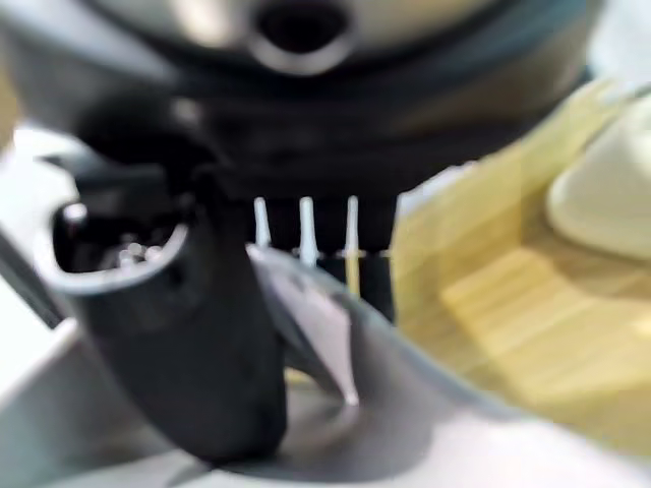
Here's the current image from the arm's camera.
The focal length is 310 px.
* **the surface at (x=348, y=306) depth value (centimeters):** 9.5
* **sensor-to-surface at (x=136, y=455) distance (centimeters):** 10.4
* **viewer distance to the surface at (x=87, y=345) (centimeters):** 6.0
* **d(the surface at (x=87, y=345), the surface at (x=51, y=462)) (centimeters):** 8.6
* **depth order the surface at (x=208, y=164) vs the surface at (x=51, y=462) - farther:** surface at (x=51, y=462)
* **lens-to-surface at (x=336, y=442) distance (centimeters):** 8.6
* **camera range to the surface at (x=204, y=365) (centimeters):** 6.7
